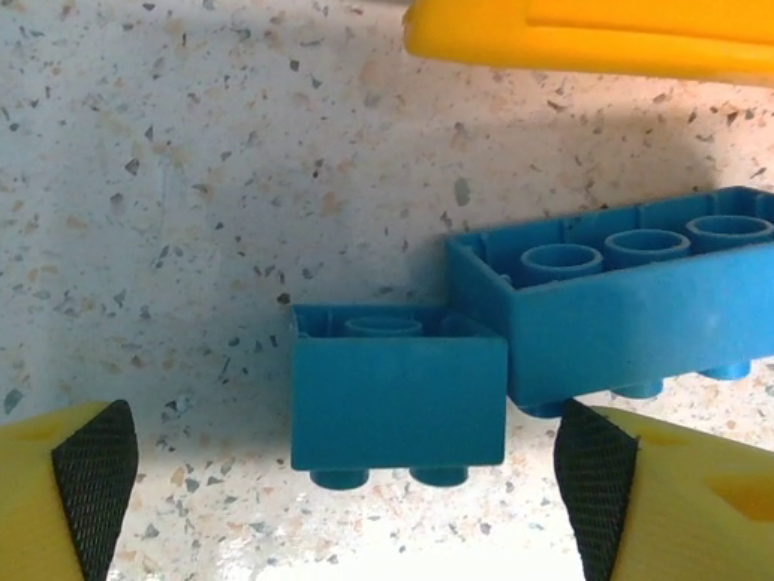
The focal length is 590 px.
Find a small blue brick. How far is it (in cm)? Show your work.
Location: (398, 405)
Endpoints: (291, 391), (506, 391)
Apparent size = 506 - 291 = 215 px
Actual size ~ 3.2 cm
Depth = focal length * actual size / apparent size = 590 * 3.2 / 215 = 8.8 cm
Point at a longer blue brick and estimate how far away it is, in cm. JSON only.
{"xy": [637, 304], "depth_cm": 8.8}
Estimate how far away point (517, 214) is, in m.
0.12
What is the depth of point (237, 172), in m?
0.11
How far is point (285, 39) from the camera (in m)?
0.11
